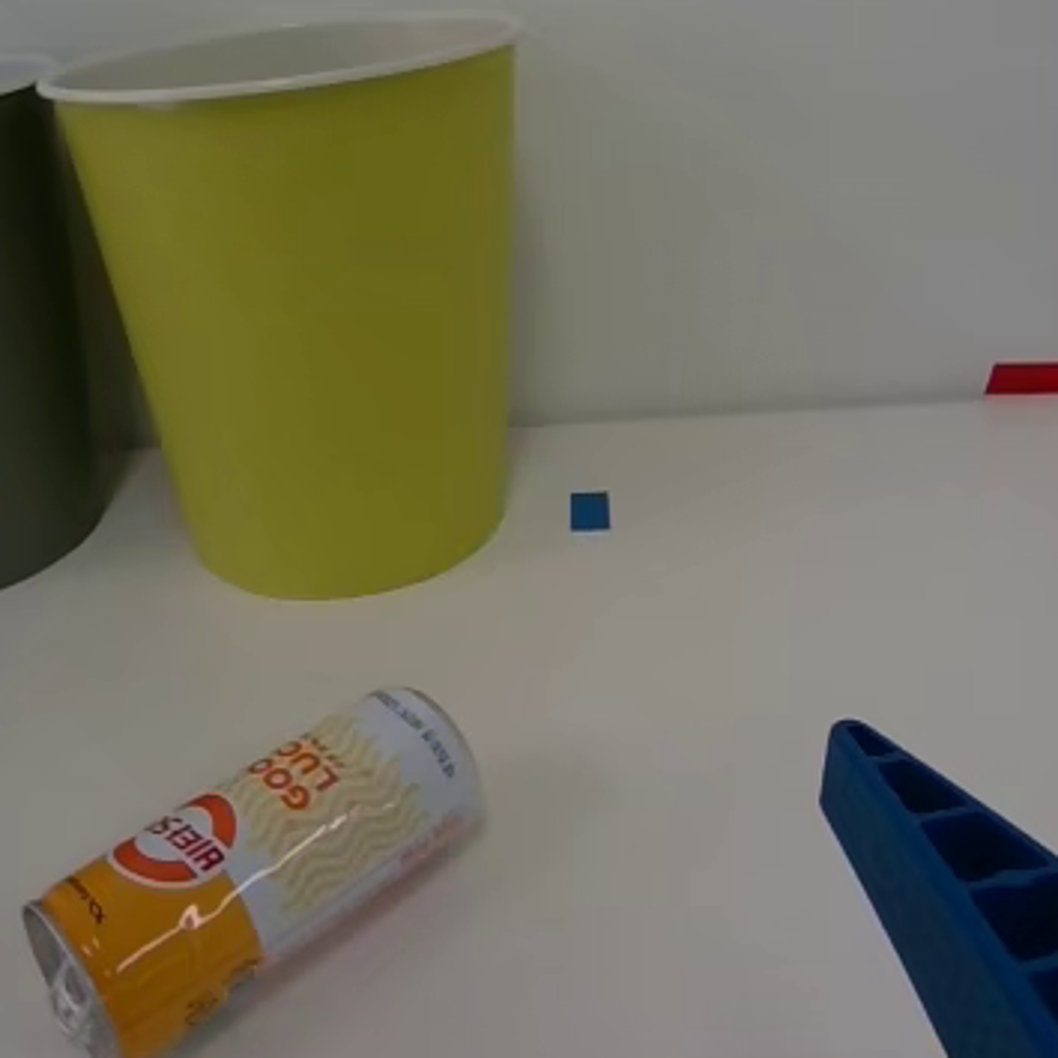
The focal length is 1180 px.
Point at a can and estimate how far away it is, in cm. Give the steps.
Position in the image: (261, 868)
Edges: (54, 1010), (462, 738)
Span in the image = √((462 − 54)² + (1010 − 738)²) = 490 px
Actual span ≈ 13.8 cm
Depth = focal length × actual span ÷ span in the image = 1180 × 13.8 ÷ 490 = 33.2 cm
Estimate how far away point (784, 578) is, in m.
0.51
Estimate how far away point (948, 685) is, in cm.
43.0
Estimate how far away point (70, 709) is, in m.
0.47
